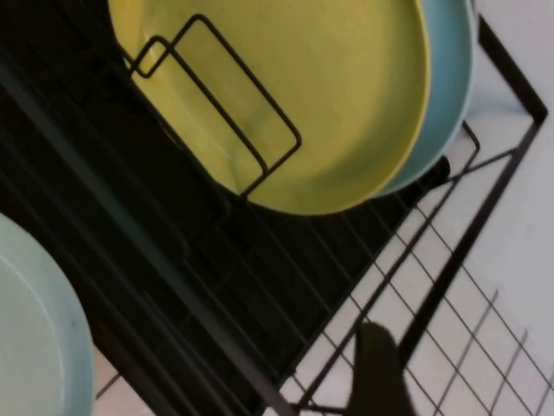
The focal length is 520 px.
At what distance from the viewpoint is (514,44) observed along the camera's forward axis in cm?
37.5

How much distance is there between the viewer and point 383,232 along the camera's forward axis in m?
0.459

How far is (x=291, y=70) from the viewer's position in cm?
30.7

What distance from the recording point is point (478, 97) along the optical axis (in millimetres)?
408

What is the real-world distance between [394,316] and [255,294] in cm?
14.9

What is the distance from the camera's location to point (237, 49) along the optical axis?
31.5 centimetres

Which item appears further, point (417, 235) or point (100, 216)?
point (417, 235)

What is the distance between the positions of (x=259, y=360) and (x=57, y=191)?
0.172 m

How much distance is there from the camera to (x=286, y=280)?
39.3 centimetres

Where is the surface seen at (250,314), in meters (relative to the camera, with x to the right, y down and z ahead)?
(-0.014, 0.071, 0.368)

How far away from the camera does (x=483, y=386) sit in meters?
0.497

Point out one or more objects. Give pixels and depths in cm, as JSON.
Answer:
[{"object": "rack", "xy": [216, 286], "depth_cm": 36.0}, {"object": "yellow plate", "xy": [294, 95], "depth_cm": 31.3}]

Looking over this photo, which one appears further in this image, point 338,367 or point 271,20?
point 338,367

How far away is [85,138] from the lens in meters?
0.334

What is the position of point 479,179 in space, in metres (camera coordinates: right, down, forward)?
(0.178, -0.029, 0.448)

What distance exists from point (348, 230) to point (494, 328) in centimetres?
20.9

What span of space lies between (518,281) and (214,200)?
0.298 meters

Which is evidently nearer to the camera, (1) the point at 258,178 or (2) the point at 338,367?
(1) the point at 258,178
